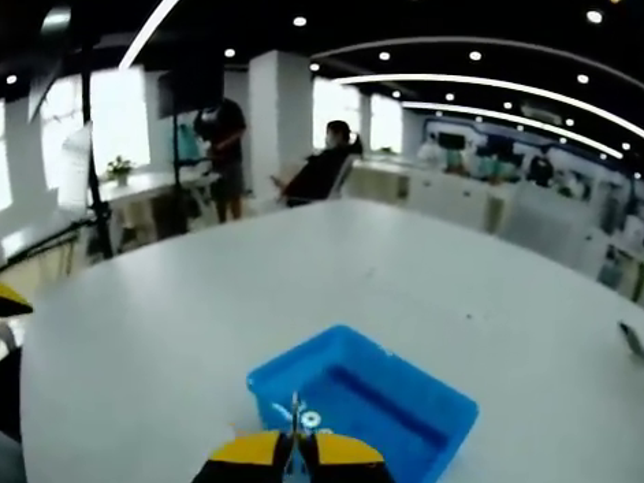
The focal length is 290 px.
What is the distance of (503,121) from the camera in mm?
4466

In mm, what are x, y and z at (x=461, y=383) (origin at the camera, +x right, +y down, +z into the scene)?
(170, 159, 284)

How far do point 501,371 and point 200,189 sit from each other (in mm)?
2277

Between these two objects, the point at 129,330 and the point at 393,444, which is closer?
the point at 393,444

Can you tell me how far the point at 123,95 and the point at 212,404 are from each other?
4.16 m

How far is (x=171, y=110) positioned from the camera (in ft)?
4.98

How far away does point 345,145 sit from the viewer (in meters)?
1.79

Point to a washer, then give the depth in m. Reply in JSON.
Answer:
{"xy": [311, 418], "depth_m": 0.234}

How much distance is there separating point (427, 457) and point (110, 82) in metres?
4.37

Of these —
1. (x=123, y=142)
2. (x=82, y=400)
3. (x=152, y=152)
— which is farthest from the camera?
(x=152, y=152)

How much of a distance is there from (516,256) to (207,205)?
2.27m

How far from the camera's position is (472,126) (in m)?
4.60

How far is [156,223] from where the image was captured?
2394mm

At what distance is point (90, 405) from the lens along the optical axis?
20.3 centimetres

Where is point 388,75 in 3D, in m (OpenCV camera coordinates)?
(1.194, -2.896, 4.335)

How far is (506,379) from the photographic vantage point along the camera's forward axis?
0.28 metres

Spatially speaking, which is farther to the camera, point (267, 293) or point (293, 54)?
point (293, 54)

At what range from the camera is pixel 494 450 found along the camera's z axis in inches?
7.55
